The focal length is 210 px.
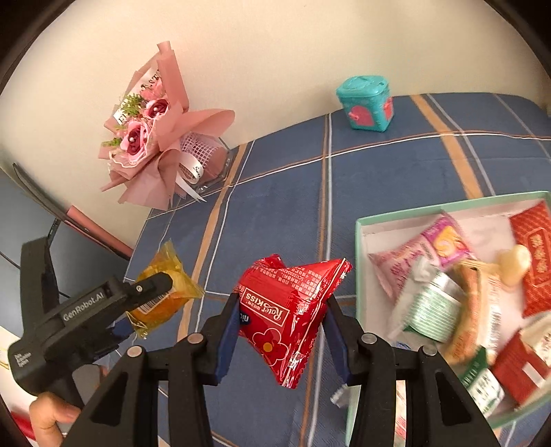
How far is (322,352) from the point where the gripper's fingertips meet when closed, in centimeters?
11.2

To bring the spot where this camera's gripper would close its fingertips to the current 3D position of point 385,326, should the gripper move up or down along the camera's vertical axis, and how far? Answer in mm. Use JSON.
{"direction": "down", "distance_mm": 45}

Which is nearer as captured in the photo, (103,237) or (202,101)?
(202,101)

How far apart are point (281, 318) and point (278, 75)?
45.0 cm

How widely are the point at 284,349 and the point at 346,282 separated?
0.15m

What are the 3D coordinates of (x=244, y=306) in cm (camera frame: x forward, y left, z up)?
(10.5, 1.8, -3.3)

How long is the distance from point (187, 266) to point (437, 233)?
1.289ft

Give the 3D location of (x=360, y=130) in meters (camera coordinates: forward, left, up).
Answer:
(0.322, -0.146, 0.202)

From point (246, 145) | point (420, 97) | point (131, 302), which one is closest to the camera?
point (131, 302)

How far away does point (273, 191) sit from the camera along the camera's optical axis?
0.35 metres

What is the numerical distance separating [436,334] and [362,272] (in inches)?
3.81

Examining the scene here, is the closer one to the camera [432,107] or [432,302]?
[432,302]

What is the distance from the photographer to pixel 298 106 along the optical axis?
0.40 m

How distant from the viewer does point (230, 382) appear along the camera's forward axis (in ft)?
0.74

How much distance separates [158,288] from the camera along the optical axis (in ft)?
0.52

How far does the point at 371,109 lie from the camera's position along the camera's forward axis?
0.26 meters

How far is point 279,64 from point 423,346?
18.66 inches

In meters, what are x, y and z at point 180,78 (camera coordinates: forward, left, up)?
(0.271, 0.183, 0.303)

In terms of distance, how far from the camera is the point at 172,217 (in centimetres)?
52.2

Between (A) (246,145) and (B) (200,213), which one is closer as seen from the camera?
(B) (200,213)

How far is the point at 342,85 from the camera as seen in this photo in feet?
0.92

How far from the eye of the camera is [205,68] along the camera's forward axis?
1.052 feet

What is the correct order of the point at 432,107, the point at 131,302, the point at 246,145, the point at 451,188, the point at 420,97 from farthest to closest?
the point at 246,145
the point at 420,97
the point at 432,107
the point at 451,188
the point at 131,302

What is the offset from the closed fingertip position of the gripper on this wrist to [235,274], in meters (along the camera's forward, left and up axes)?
(0.178, 0.066, -0.011)

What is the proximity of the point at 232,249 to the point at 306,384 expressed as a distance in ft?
0.75

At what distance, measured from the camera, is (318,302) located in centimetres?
9.9

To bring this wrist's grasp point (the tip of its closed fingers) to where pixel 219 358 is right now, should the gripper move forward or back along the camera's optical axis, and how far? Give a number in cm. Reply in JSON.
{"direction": "back", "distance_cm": 6.2}
